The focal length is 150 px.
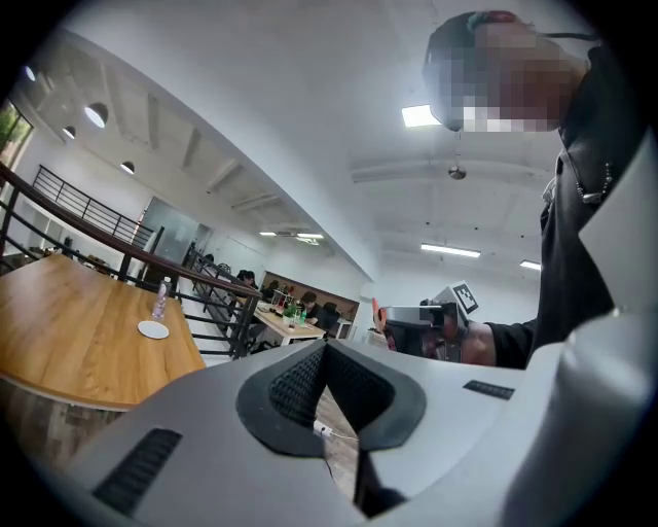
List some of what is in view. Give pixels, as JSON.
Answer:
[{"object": "table", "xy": [72, 340]}]

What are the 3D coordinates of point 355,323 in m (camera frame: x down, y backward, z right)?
(1.608, -3.943, 0.806)

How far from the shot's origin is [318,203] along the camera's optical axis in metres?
1.872

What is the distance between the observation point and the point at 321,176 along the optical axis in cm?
187.0

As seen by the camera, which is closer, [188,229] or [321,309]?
[321,309]

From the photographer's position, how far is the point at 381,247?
4.010 meters

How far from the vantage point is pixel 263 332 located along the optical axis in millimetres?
2261

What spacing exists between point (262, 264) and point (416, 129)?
264.54 inches

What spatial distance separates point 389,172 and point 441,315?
2.424 meters

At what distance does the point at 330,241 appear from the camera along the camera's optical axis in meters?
2.326

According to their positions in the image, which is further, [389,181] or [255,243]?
[255,243]

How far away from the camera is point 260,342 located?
2024 millimetres

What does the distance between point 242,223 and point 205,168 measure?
2.617m

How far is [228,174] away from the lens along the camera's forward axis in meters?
3.629

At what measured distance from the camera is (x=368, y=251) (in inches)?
131.25

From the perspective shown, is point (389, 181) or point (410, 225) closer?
point (389, 181)

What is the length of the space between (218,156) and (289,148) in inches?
131.73

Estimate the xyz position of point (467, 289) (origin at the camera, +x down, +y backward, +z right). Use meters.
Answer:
(0.048, -0.222, 0.258)
